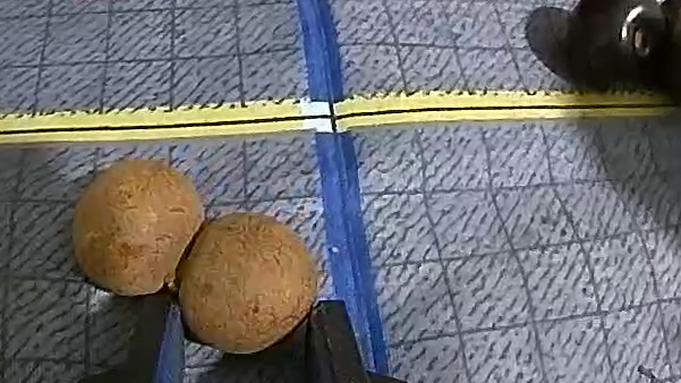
Operator: If the dark fruit seen at (618, 28) were moved halfway toward the brown round fruit seen at (246, 273), would it then be right of the brown round fruit seen at (246, 273) in the camera's view?
Robot: yes
Operator: If this photo were flipped horizontally, left to right, would the brown round fruit seen at (246, 273) be on the right or left side of the dark fruit seen at (618, 28)?
Robot: right
